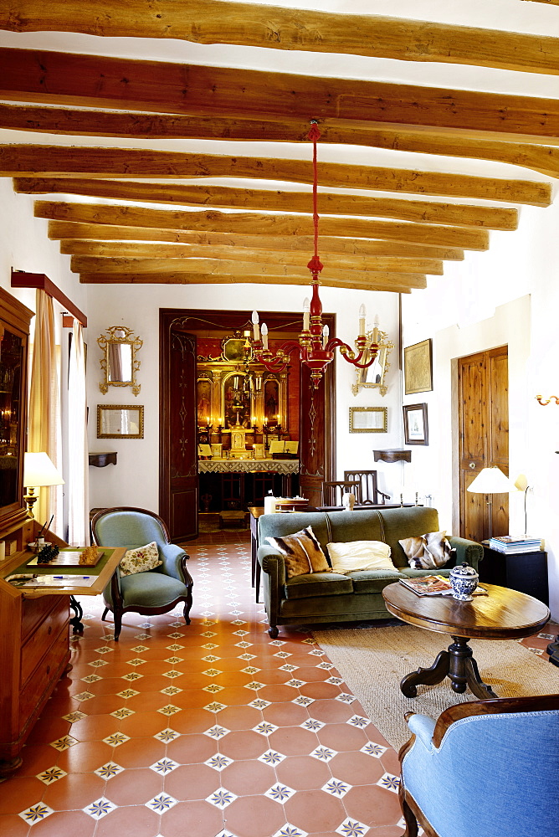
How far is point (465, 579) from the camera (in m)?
3.504
